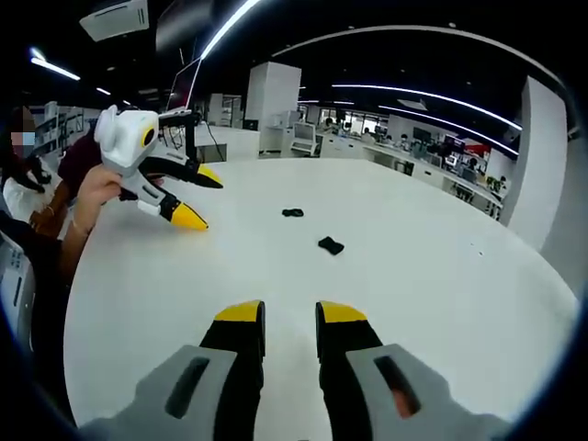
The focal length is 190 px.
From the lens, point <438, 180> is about 70.3 in away.
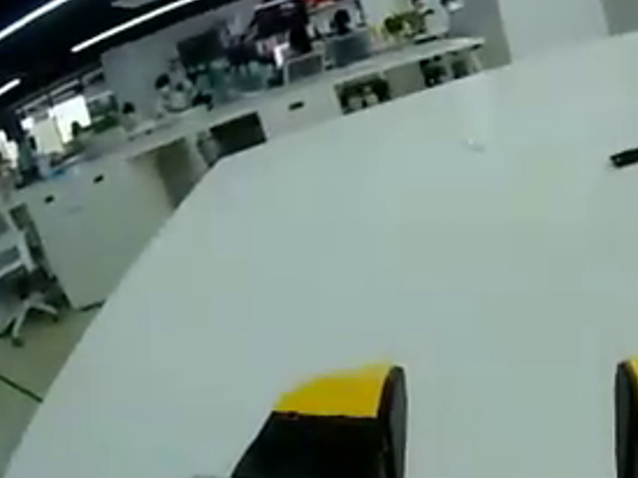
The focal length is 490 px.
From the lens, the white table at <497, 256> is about 12.1 in away.
